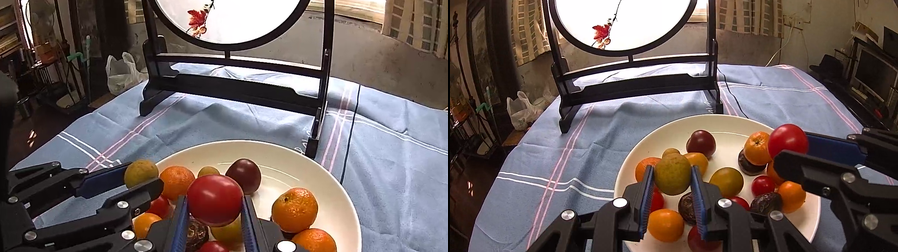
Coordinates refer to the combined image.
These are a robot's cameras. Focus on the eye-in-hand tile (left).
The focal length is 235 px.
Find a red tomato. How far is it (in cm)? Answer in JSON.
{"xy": [214, 200], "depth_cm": 11.7}
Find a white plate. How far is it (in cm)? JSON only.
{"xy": [336, 185], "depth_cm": 23.3}
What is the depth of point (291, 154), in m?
0.28
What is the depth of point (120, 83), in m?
1.17
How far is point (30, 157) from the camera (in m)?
0.37
